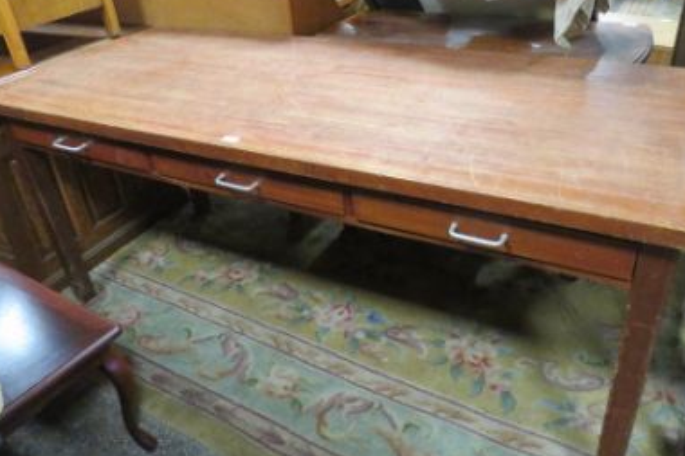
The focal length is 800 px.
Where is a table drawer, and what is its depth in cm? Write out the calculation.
Pixel: (498, 237)
Opposite edges: (354, 204), (631, 265)
Size in the image = sqrt((631 - 354)^2 + (265 - 204)^2) = 284 px
True size ≈ 56.2 cm
Depth = focal length * true size / size in the image = 800 * 56.2 / 284 = 158.3 cm
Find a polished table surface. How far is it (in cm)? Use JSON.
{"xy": [404, 155], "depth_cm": 166.8}
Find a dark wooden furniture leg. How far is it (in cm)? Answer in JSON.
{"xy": [631, 366], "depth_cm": 158.8}
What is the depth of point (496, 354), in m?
2.320
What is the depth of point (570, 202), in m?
1.477
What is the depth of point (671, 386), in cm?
213.7
